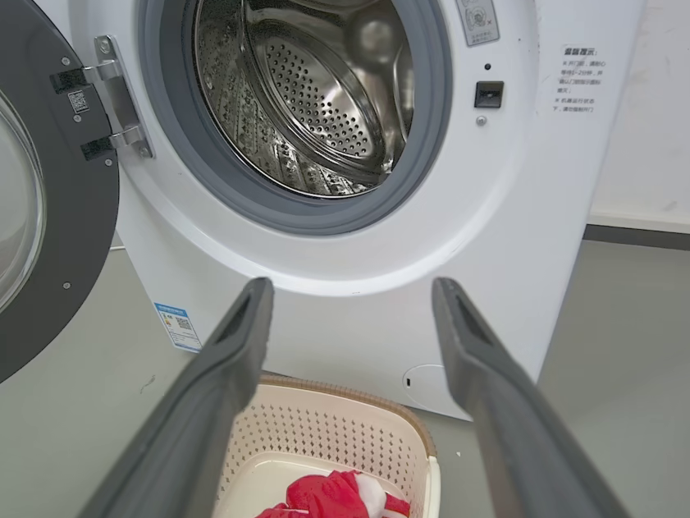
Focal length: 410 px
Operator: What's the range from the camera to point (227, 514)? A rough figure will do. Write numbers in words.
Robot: Fifty-three centimetres.
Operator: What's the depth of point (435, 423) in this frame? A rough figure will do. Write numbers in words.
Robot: Sixty-two centimetres.
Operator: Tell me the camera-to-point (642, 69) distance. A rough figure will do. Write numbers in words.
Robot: Seventy-five centimetres.
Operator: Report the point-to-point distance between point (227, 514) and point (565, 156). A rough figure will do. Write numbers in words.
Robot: Fifty-eight centimetres.
